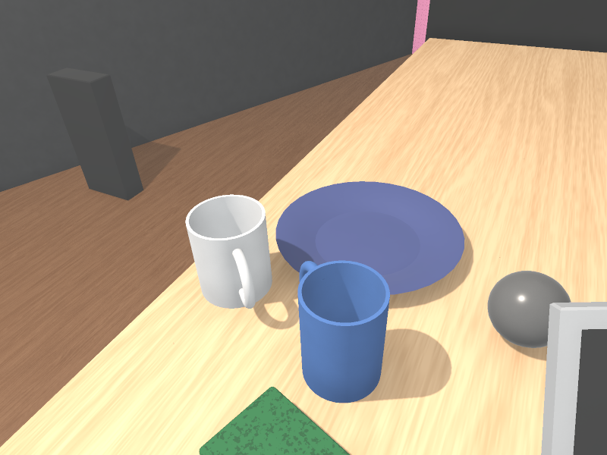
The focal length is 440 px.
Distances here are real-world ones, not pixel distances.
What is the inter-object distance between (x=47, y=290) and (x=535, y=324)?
5.475 ft

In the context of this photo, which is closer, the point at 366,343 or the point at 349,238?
the point at 366,343

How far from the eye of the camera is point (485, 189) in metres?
0.61

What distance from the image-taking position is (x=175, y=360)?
0.40m

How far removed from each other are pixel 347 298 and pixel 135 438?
19.9 centimetres

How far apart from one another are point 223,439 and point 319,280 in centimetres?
13.6

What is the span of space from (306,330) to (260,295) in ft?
0.44

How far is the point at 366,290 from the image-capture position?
1.195ft

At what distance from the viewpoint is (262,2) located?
264.6 cm

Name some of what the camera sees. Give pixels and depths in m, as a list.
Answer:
- plate (373, 232): 0.534 m
- ball (524, 307): 0.363 m
- mug (230, 250): 0.404 m

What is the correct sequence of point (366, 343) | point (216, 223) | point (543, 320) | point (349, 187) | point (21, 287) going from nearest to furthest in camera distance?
point (366, 343) → point (543, 320) → point (216, 223) → point (349, 187) → point (21, 287)

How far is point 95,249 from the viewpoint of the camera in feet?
5.84

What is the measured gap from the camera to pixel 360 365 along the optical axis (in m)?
0.34

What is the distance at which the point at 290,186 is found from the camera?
24.91 inches

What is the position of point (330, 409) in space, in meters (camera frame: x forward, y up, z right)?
(0.357, -0.146, 0.022)

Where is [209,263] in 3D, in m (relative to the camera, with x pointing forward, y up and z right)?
(0.416, -0.034, -0.089)

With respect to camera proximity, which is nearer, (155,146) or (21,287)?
(21,287)

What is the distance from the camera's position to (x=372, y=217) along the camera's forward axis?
22.03 inches
